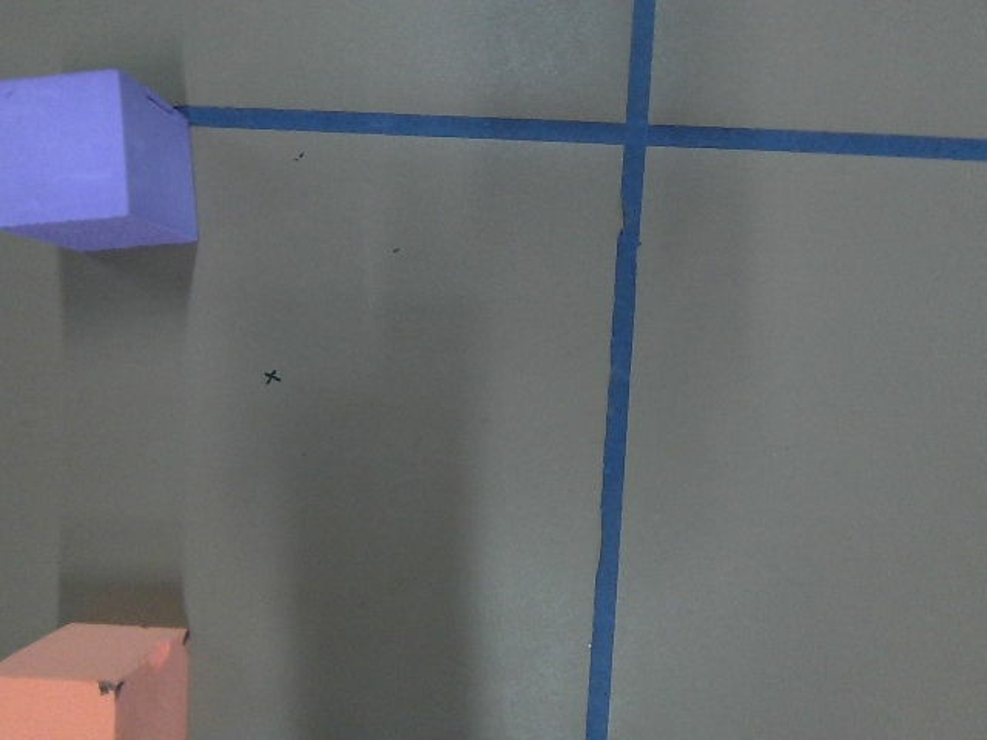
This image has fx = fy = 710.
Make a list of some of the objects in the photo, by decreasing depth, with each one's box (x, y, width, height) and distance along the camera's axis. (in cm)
purple cube: [0, 69, 197, 182]; 28.4 cm
orange cube: [0, 623, 188, 117]; 28.4 cm

